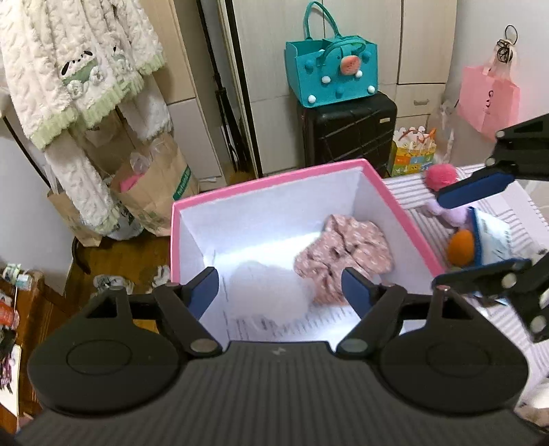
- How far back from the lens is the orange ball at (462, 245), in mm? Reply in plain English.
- The estimated depth of the orange ball at (462, 245) from the camera is 258 mm.
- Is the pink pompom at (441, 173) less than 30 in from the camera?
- yes
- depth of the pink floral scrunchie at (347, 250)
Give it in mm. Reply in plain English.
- Seen from the camera, the pink floral scrunchie at (347, 250) lies at a depth of 265 mm.
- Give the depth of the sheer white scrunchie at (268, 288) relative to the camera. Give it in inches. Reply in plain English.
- In this image, the depth of the sheer white scrunchie at (268, 288) is roughly 11.3 in.
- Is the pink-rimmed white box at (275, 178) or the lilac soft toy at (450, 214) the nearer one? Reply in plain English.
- When the pink-rimmed white box at (275, 178) and the lilac soft toy at (450, 214) are compared by distance to the camera, the closer is the pink-rimmed white box.
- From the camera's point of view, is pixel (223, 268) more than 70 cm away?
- no
